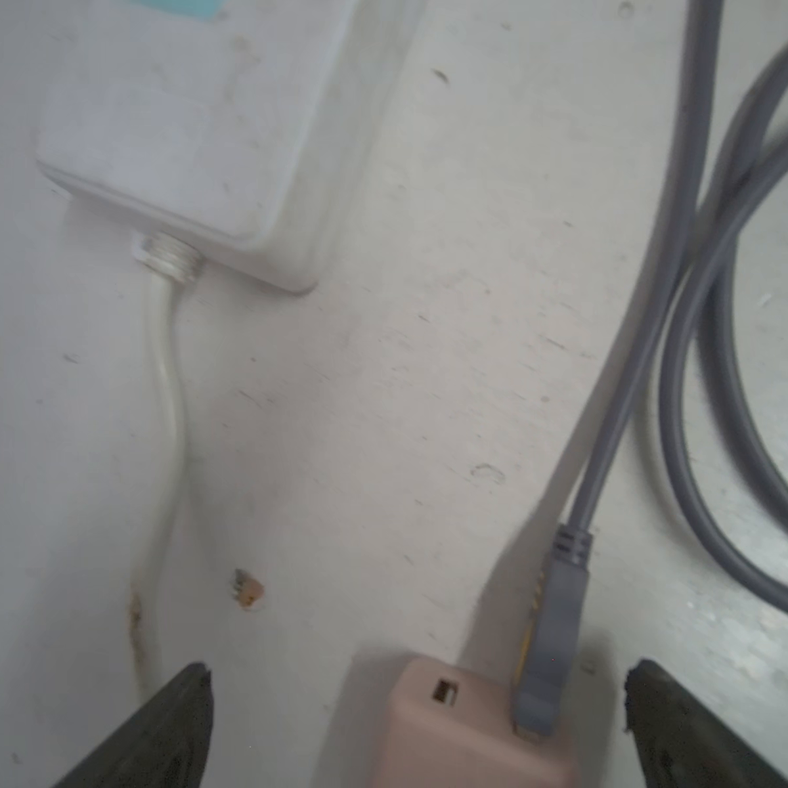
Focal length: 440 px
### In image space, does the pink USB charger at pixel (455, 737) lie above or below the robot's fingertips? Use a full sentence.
In the picture, the pink USB charger at pixel (455, 737) is below the robot's fingertips.

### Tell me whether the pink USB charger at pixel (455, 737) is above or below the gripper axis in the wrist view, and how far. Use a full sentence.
In the gripper's frame, the pink USB charger at pixel (455, 737)'s up/down displacement from the approach line is 0.3 in down.

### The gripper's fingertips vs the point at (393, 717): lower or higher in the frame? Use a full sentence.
The gripper's fingertips are higher in the frame.

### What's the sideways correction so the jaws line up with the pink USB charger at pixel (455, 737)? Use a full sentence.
Measured sideways from the fingers, the position of the pink USB charger at pixel (455, 737) is 0.4 in right.

